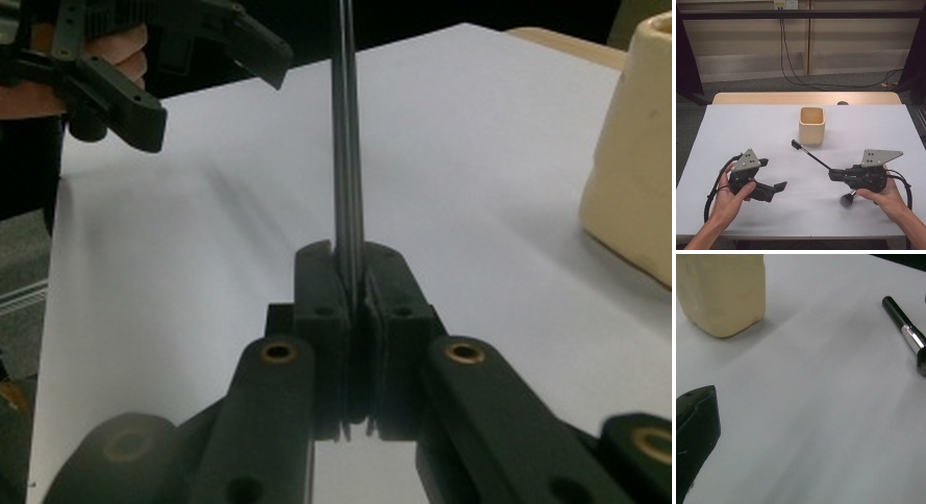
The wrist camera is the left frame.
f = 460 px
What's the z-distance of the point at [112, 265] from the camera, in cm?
Roughly 28.1 cm.
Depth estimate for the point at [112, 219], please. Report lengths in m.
Roughly 0.321 m.
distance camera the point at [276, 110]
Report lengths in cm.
Roughly 44.1 cm.
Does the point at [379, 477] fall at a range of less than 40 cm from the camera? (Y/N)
Y.
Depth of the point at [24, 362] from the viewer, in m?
Roughly 1.150 m.
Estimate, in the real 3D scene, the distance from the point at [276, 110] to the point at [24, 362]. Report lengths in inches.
Roughly 44.6 in.
